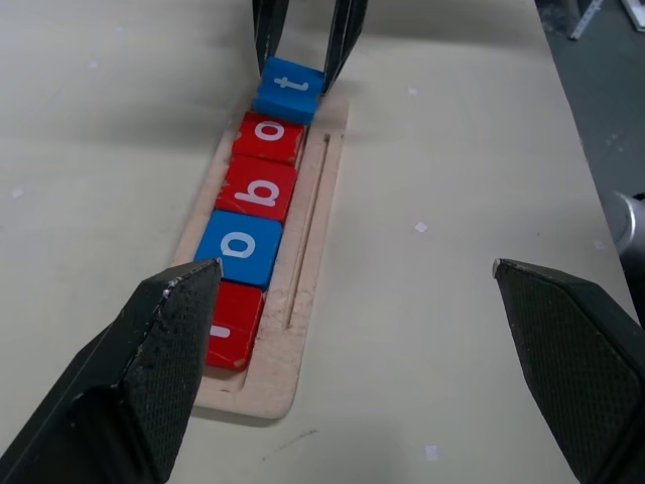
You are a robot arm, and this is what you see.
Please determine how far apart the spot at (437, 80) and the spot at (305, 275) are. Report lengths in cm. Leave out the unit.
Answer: 14.9
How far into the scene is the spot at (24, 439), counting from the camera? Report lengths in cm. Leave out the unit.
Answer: 5.1
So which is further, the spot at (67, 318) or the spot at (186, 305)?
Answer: spot at (67, 318)
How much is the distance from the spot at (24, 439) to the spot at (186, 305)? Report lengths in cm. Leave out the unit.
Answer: 3.3
